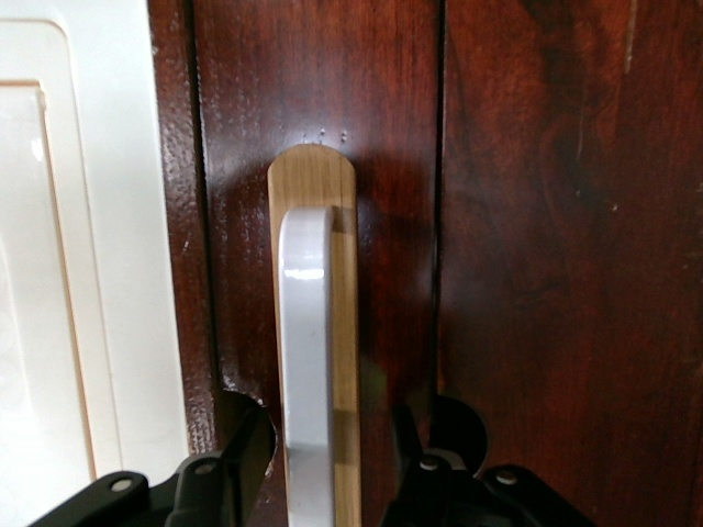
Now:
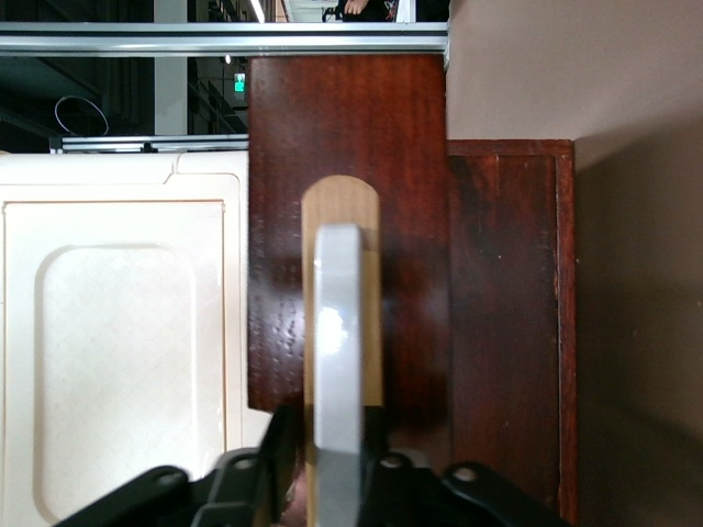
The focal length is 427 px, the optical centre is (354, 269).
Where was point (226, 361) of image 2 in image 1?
[87, 396]
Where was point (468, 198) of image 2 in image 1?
[561, 77]
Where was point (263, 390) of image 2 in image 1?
moved
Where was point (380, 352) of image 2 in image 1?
moved
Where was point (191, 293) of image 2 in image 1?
[5, 274]
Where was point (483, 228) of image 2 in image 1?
[587, 146]
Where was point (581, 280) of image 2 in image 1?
out of view
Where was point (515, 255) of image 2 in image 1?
[648, 203]
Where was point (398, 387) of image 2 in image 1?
moved
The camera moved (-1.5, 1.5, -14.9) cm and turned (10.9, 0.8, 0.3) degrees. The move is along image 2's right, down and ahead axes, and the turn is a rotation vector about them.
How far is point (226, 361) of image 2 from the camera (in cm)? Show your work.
Match in image 1: (87, 396)
Lens distortion: small
Without the rotation = (87, 396) rotated by (-10.9, -0.8, -0.3) degrees = (57, 494)
Shift in x = 57 - 226 = -169 px
Pixels from centre = 57 - 354 = -297 px
Depth = (focal length · move right - pixels from centre · move ahead) / shift = (427 · (-1.5) - (-297) · (-14.9)) / (-169) = (-640.5 - 4425.3) / (-169) = -5065.8 / (-169) = 30.0 cm
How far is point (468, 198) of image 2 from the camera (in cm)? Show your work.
Match in image 1: (561, 77)
Lens distortion: small
Without the rotation = (561, 77) rotated by (-10.9, -0.8, -0.3) degrees = (540, 168)
Shift in x = 540 - 468 = 72 px
Pixels from centre = 540 - 354 = 186 px
Depth = (focal length · move right - pixels from centre · move ahead) / shift = (427 · (-1.5) - 186 · (-14.9)) / 72 = (-640.5 - (-2771.4)) / 72 = 2130.9 / 72 = 29.6 cm
